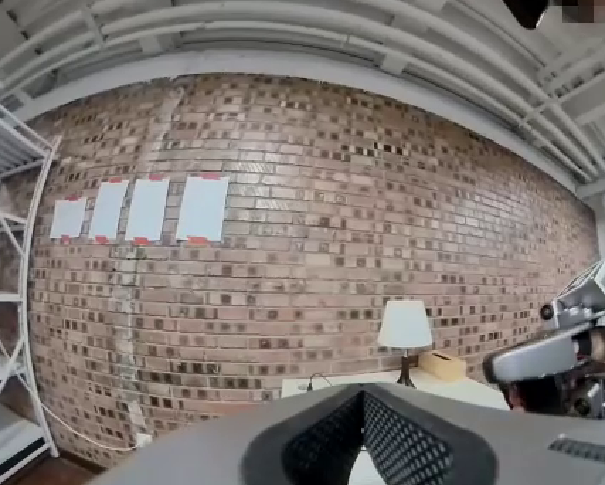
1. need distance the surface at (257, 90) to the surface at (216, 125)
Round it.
Approx. 12 inches
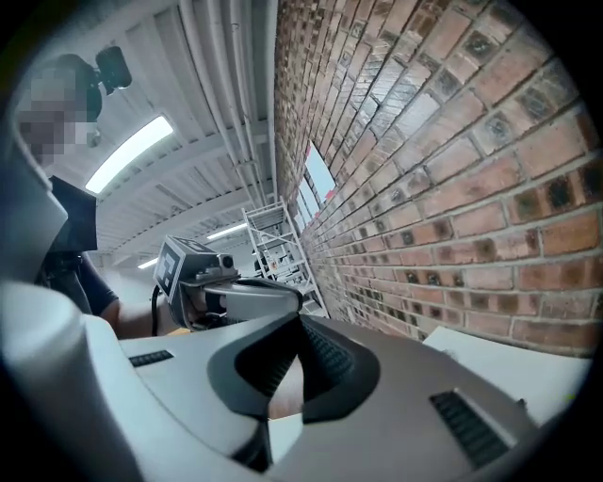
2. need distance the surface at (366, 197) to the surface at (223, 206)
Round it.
Approx. 126 inches
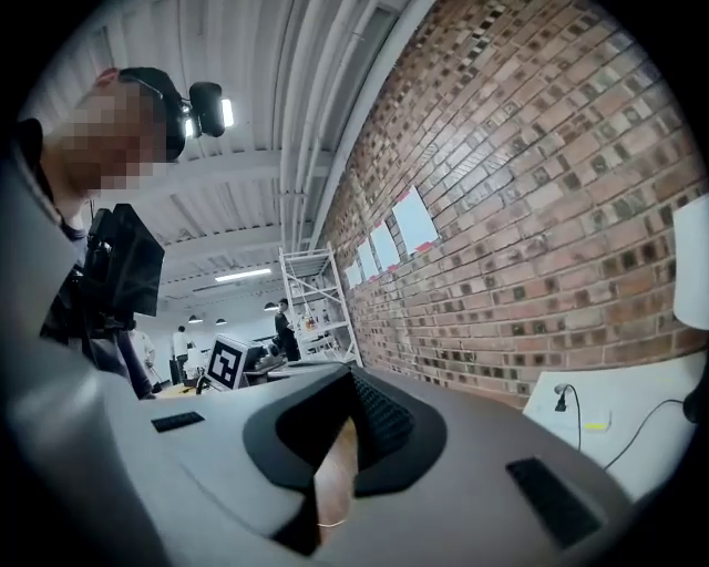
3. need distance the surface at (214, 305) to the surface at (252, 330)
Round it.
Approx. 45 inches
